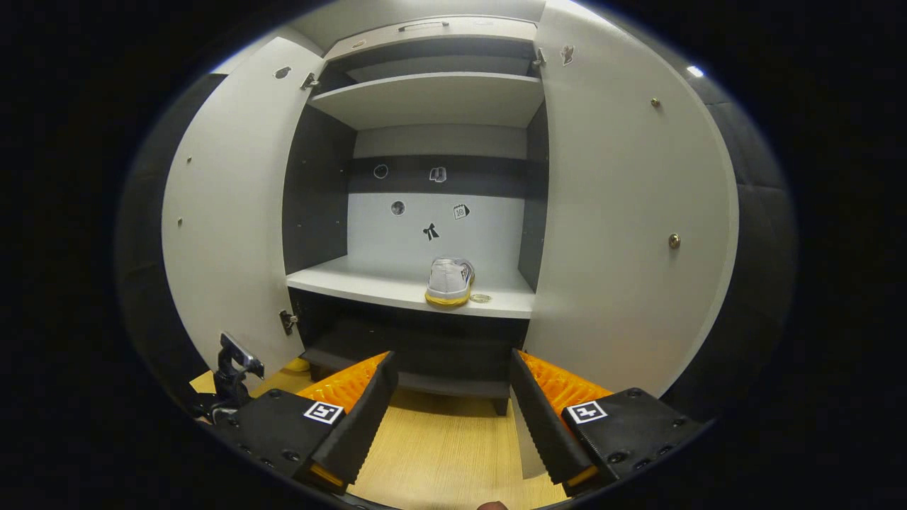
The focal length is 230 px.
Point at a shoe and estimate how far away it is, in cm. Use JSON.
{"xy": [451, 277], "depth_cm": 32.8}
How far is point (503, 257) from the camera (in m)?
0.592
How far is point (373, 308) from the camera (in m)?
0.646
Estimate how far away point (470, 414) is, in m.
0.404
